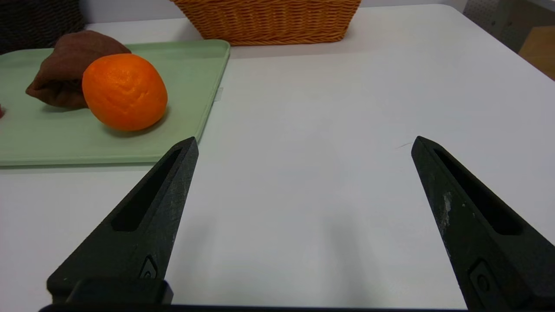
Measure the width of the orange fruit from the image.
~7.1 centimetres

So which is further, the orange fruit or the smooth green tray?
the smooth green tray

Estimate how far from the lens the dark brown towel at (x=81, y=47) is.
~33.3 centimetres

